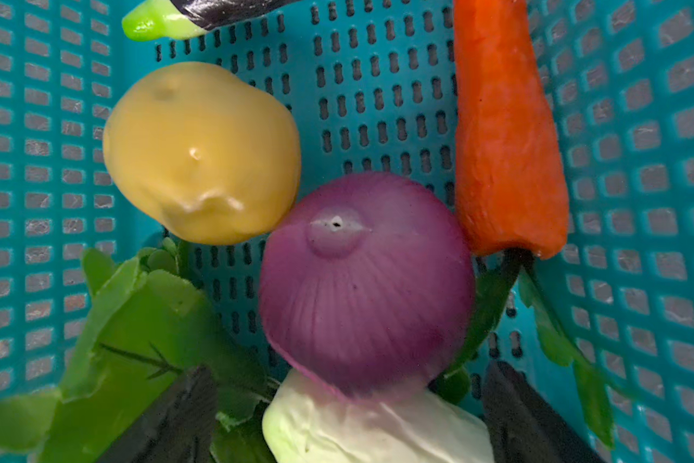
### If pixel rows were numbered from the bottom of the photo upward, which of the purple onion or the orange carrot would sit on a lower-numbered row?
the purple onion

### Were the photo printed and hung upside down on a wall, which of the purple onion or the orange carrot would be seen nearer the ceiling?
the purple onion

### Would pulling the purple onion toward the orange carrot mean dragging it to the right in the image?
yes

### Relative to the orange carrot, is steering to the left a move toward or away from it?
away from

